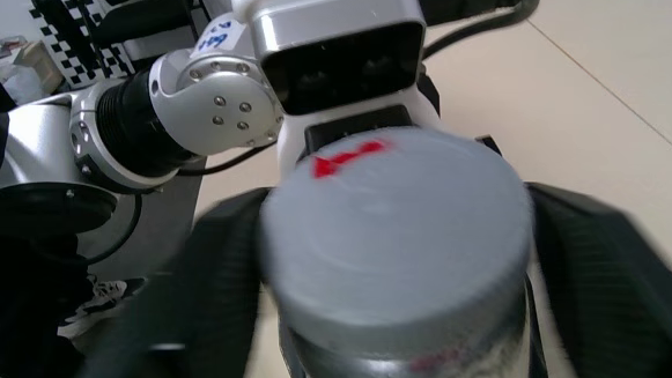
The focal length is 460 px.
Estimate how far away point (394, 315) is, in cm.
6.7
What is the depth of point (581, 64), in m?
0.462
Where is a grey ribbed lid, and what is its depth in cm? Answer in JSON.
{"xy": [397, 253], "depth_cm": 7.4}
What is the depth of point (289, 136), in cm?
13.8
